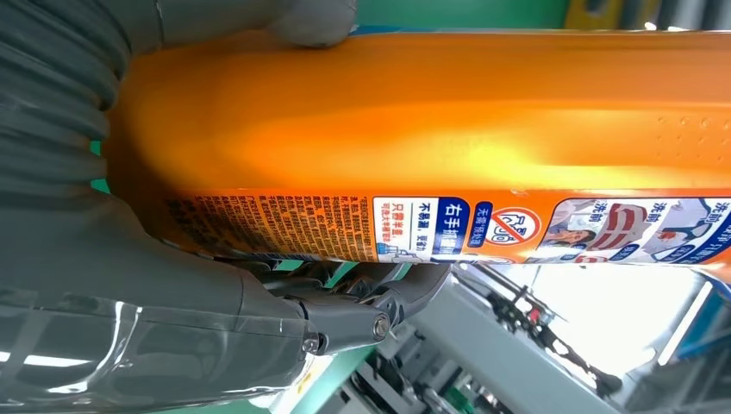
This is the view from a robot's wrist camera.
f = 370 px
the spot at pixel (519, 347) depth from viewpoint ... 1047 mm
